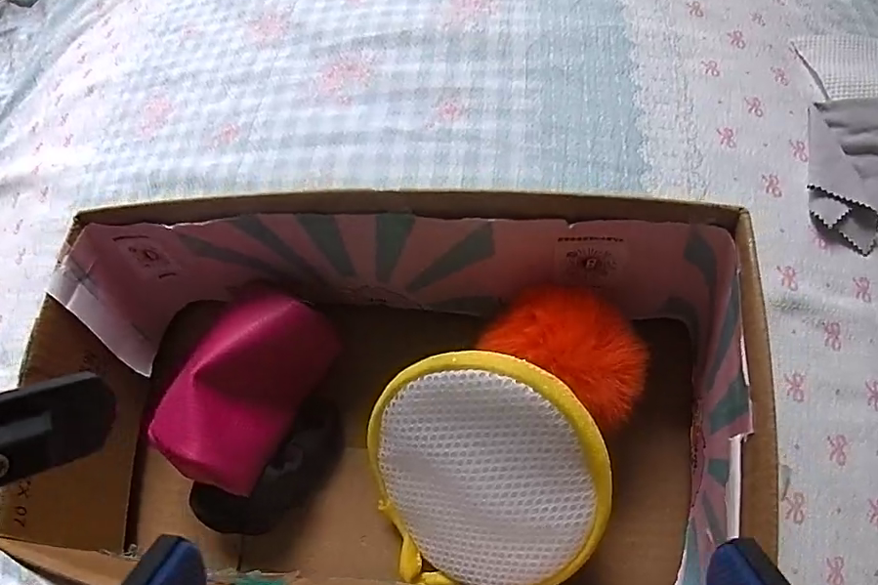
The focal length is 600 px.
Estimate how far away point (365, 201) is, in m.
0.230
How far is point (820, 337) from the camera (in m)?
0.272
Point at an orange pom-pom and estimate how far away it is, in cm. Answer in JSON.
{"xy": [571, 338], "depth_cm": 23.0}
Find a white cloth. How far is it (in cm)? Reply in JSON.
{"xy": [854, 69], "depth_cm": 30.7}
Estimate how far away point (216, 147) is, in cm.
38.6
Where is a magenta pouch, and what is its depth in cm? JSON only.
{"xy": [238, 397], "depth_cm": 26.1}
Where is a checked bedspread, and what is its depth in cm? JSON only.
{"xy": [451, 51], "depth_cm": 37.1}
